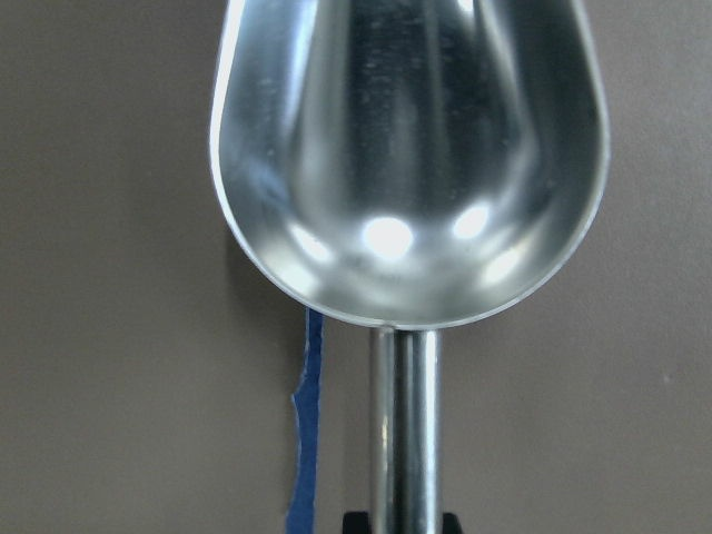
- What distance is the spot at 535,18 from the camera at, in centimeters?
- About 15.4 centimeters.
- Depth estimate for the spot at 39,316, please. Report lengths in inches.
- Close to 6.9 inches.
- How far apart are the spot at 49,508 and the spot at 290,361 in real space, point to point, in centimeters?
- It's about 10.2 centimeters.
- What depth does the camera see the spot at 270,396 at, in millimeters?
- 177 millimeters.
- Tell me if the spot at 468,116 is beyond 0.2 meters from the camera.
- no
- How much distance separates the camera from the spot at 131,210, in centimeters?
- Its depth is about 17.2 centimeters.
